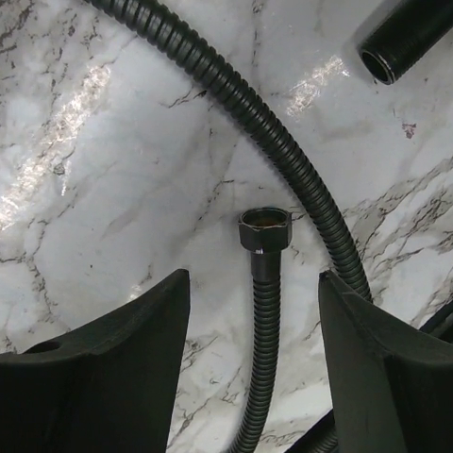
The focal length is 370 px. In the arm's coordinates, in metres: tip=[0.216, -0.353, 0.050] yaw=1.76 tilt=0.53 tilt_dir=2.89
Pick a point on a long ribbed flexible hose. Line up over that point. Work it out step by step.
Long ribbed flexible hose: at (147, 18)
Where the gripper would land: (240, 243)
Gap right in the picture: about -0.031 m
Gap up in the picture: about 0.093 m
Picture right, in the arm's axes = (cos(yaw), sin(yaw)) = (cos(1.76), sin(1.76)) = (-0.188, 0.982)
Picture up, in the arm's axes = (-sin(yaw), cos(yaw)) = (-0.982, -0.188)
Move = gap right * picture right + gap up * picture up = -0.031 * (-0.188, 0.982) + 0.093 * (-0.982, -0.188) = (-0.085, -0.048) m
Goal = tip + move = (0.216, -0.353) + (-0.085, -0.048) = (0.131, -0.401) m
Length of the move = sqrt((-0.085)^2 + (-0.048)^2) = 0.098 m
Lined up already (within 0.02 m)? 0.098 >= 0.02, so no
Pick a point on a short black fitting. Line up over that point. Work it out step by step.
Short black fitting: at (415, 25)
Where the gripper would land: (240, 243)
Gap right in the picture: about 0.067 m
Gap up in the picture: about 0.093 m
Picture right, in the arm's axes = (cos(yaw), sin(yaw)) = (cos(1.76), sin(1.76)) = (-0.188, 0.982)
Picture up, in the arm's axes = (-sin(yaw), cos(yaw)) = (-0.982, -0.188)
Move = gap right * picture right + gap up * picture up = 0.067 * (-0.188, 0.982) + 0.093 * (-0.982, -0.188) = (-0.104, 0.048) m
Goal = tip + move = (0.216, -0.353) + (-0.104, 0.048) = (0.112, -0.305) m
Length of the move = sqrt((-0.104)^2 + 0.048^2) = 0.115 m
Lined up already (within 0.02 m)? 0.115 >= 0.02, so no
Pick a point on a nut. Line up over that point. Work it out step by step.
Nut: at (264, 226)
Where the gripper would land: (240, 243)
Gap right in the picture: about 0.007 m
Gap up in the picture: about 0.016 m
Picture right, in the arm's axes = (cos(yaw), sin(yaw)) = (cos(1.76), sin(1.76)) = (-0.188, 0.982)
Picture up, in the arm's axes = (-sin(yaw), cos(yaw)) = (-0.982, -0.188)
Move = gap right * picture right + gap up * picture up = 0.007 * (-0.188, 0.982) + 0.016 * (-0.982, -0.188) = (-0.017, 0.004) m
Goal = tip + move = (0.216, -0.353) + (-0.017, 0.004) = (0.199, -0.349) m
Length of the move = sqrt((-0.017)^2 + 0.004^2) = 0.017 m
Lined up already (within 0.02 m)? 0.017 < 0.02, so yes
